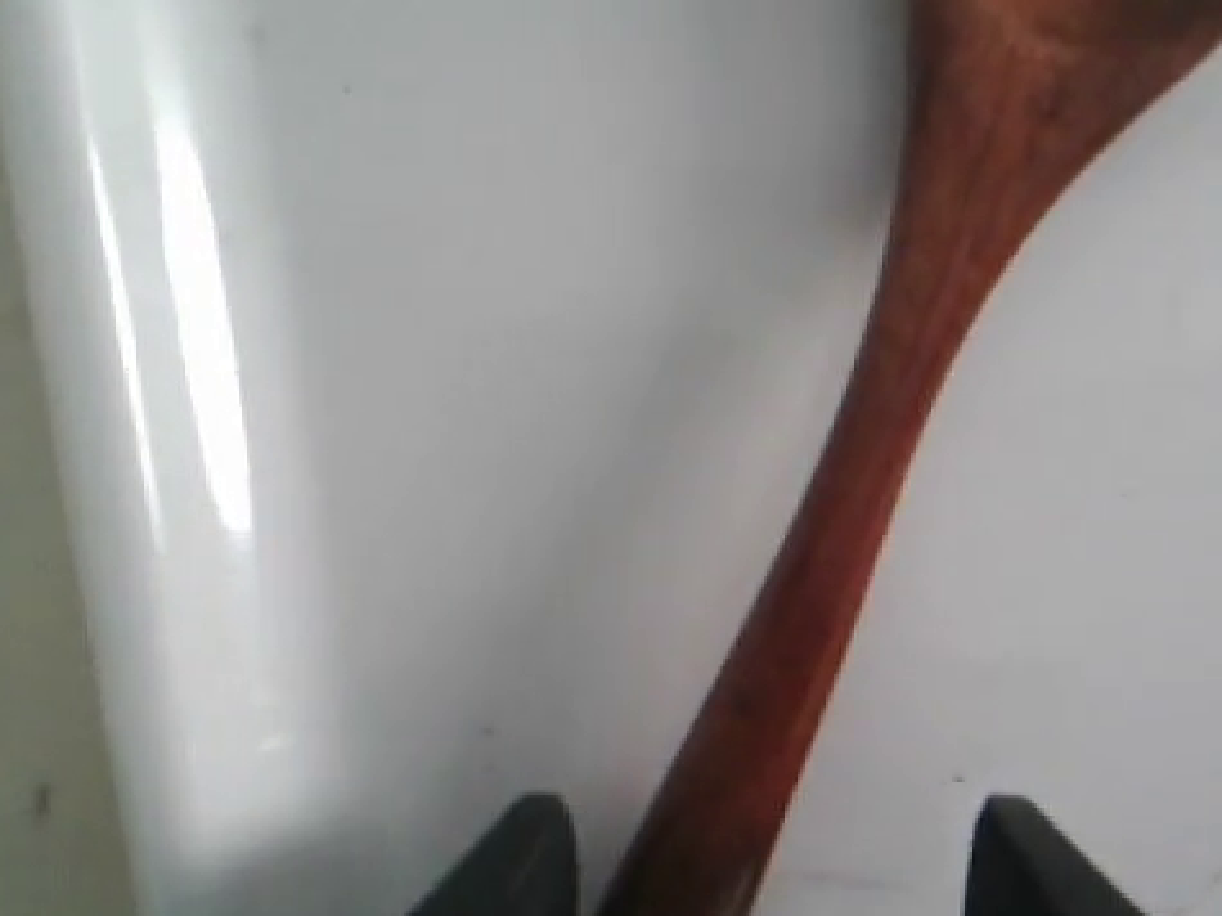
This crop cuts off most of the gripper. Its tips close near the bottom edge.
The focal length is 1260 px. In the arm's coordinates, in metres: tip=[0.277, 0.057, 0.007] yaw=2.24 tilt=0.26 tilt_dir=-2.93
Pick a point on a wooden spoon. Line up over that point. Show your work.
Wooden spoon: at (819, 621)
Going straight down, the gripper lands at: (760, 835)
Offset right in the picture ≈ 0.003 m
Offset up in the picture ≈ 0.027 m
Picture right, in the arm's axes = (cos(yaw), sin(yaw)) = (cos(2.24), sin(2.24)) = (-0.620, 0.784)
Picture up, in the arm's axes = (-sin(yaw), cos(yaw)) = (-0.784, -0.620)
Move = offset right × picture right + offset up × picture up = 0.003 × (-0.620, 0.784) + 0.027 × (-0.784, -0.620) = (-0.023, -0.014) m
Goal = tip + move = (0.277, 0.057) + (-0.023, -0.014) = (0.254, 0.043) m
Distance to move = √((-0.023)² + (-0.014)²) = 0.027 m
Lined up to begin with (within 0.02 m)? 0.027 ≥ 0.02, so no
